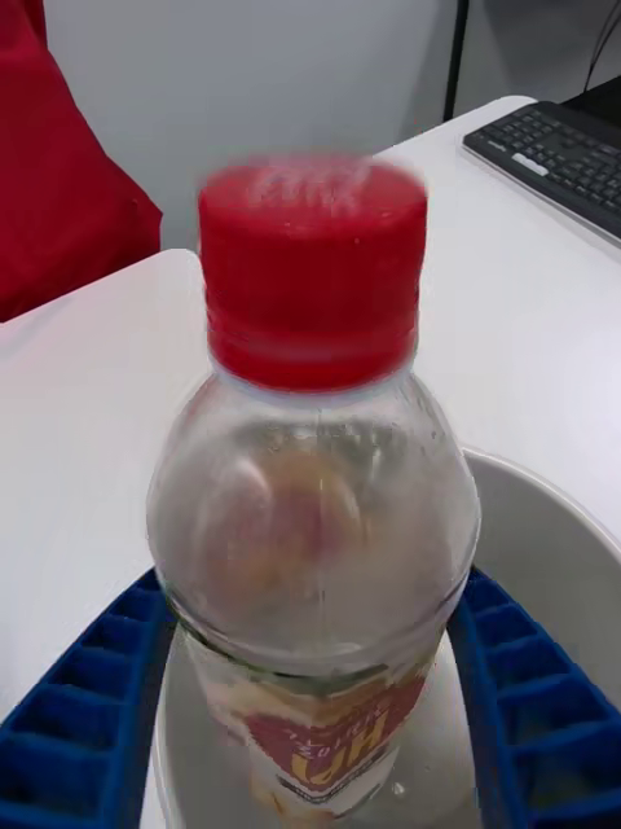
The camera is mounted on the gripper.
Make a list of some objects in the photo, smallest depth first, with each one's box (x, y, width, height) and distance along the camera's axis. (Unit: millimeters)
- white bowl: [154, 452, 467, 377]; 256 mm
- red cloth: [0, 0, 162, 321]; 689 mm
- black keyboard: [463, 102, 158, 136]; 709 mm

